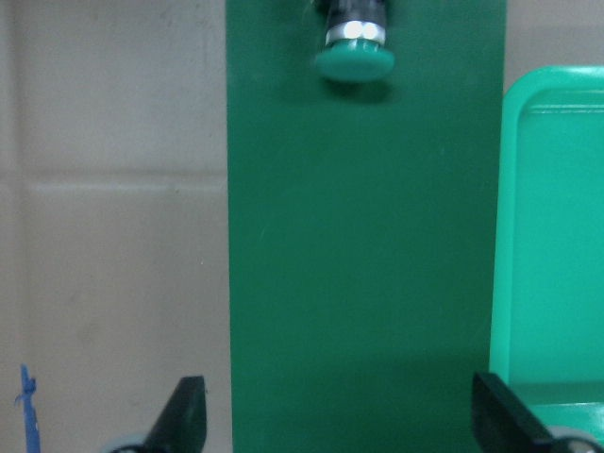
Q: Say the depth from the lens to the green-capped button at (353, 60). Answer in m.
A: About 0.217 metres
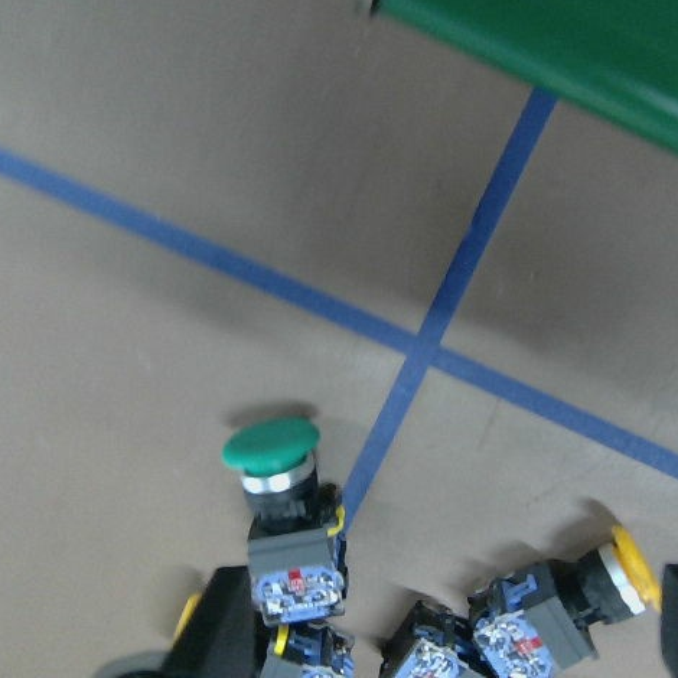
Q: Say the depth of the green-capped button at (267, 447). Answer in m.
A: About 0.272 metres
